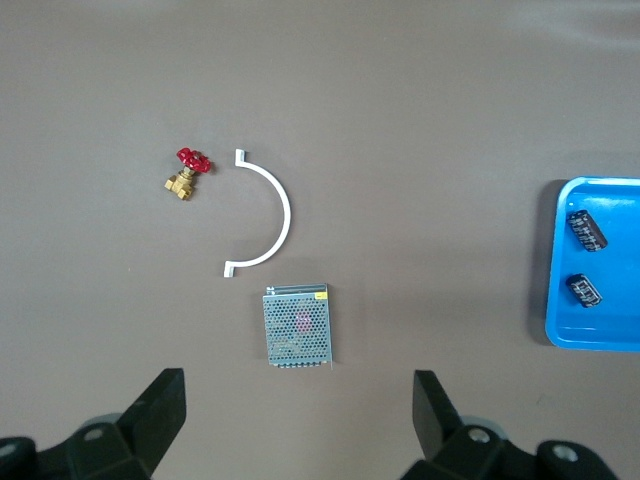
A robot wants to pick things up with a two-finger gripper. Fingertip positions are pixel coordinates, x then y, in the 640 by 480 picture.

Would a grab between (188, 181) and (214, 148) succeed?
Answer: Yes

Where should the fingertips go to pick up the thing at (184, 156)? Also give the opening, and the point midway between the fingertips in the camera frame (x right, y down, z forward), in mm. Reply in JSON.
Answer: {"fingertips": [[189, 173], [205, 150]], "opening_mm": 43, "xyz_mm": [-192, -126, 591]}

